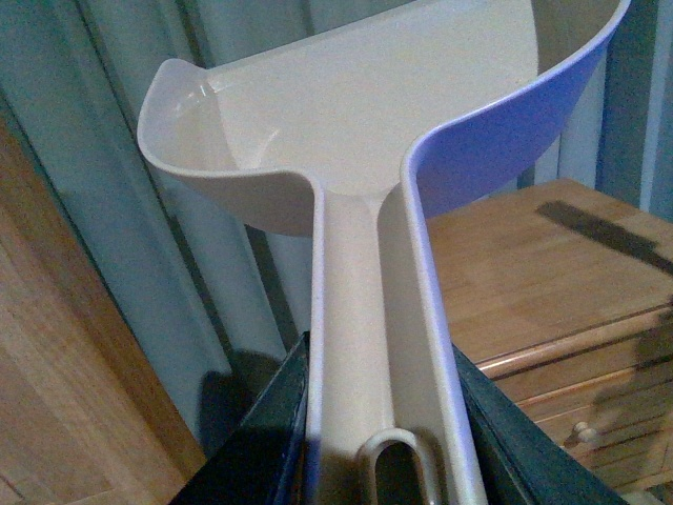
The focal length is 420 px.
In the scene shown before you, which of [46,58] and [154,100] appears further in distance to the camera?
[46,58]

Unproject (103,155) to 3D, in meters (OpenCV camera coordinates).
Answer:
(-0.377, -0.167, 0.676)

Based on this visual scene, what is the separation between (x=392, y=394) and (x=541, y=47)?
19.1 cm

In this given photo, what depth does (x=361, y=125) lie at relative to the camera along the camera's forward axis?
0.22 m

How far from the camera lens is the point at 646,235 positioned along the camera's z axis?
57.5 cm

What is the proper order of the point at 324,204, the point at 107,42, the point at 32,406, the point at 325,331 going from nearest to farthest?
the point at 325,331
the point at 324,204
the point at 32,406
the point at 107,42

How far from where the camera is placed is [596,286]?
0.51 meters

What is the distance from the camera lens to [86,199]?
2.245ft

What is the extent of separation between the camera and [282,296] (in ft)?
2.65

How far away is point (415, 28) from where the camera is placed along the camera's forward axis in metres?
0.23

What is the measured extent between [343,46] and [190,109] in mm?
97

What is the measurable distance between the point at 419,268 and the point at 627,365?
549mm

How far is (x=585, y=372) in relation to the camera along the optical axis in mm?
494

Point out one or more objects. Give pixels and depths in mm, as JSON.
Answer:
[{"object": "dustpan", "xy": [357, 117], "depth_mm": 226}, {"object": "wooden panel", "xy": [63, 367], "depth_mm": 319}]

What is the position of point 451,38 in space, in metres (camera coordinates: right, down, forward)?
(0.062, -0.117, 0.223)

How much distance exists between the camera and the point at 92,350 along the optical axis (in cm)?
32.1

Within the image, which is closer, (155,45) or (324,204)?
(324,204)

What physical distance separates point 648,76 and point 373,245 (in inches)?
32.65
